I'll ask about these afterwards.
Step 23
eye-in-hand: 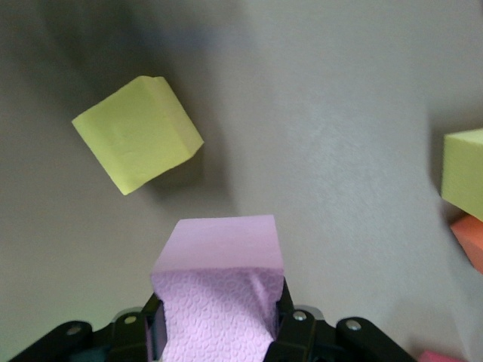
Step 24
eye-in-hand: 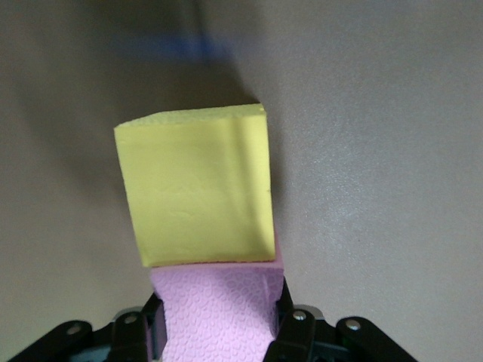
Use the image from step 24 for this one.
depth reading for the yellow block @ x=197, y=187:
0.113 m.
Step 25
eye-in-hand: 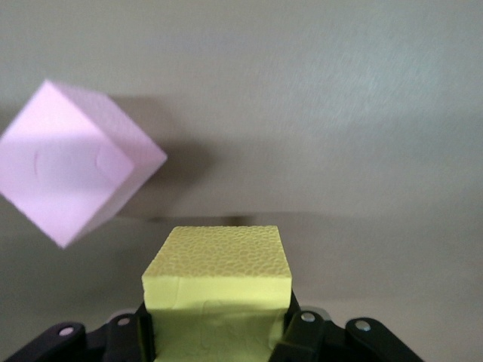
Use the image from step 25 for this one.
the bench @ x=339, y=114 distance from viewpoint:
0.194 m.
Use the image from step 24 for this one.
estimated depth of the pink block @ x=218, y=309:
0.125 m.
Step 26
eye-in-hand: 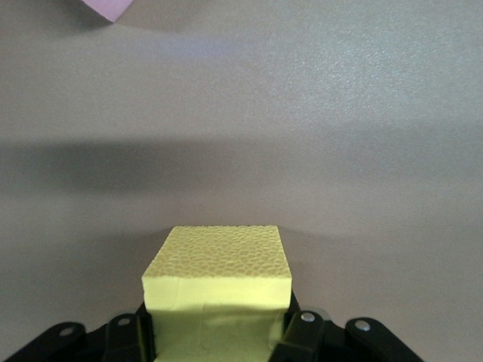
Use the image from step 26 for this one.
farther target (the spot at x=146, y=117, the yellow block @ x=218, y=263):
The spot at x=146, y=117.
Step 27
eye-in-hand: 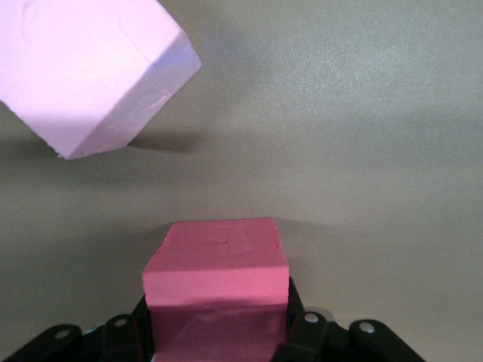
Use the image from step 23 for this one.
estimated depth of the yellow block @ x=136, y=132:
0.193 m.
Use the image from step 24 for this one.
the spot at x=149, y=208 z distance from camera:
0.116 m.
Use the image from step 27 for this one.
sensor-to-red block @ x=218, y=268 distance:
0.116 m.
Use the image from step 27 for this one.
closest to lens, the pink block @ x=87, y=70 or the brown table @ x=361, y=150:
The pink block.
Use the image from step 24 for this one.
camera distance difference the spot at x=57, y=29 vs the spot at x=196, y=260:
0.032 m.
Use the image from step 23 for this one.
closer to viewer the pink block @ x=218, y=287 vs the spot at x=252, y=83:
The pink block @ x=218, y=287.
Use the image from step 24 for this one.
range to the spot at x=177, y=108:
0.163 m.
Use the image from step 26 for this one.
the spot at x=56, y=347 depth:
0.096 m.
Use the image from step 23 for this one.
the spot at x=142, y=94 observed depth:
0.185 m.
